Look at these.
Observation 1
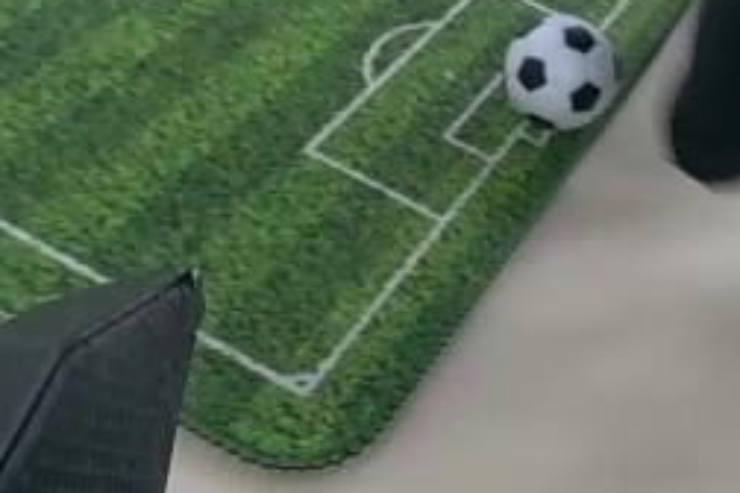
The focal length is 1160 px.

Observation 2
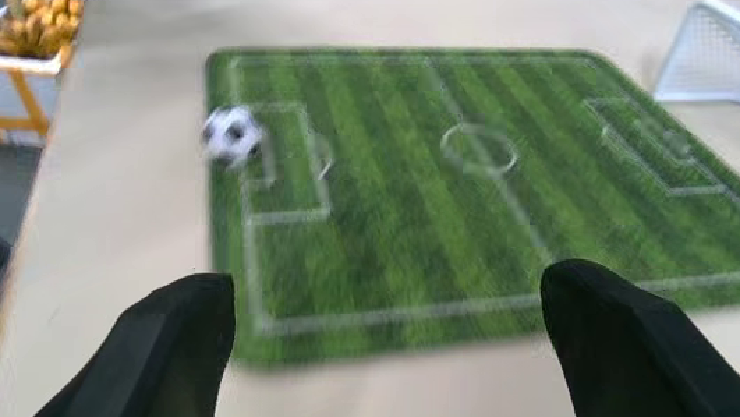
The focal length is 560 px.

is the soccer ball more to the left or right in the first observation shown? right
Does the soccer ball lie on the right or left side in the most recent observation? left
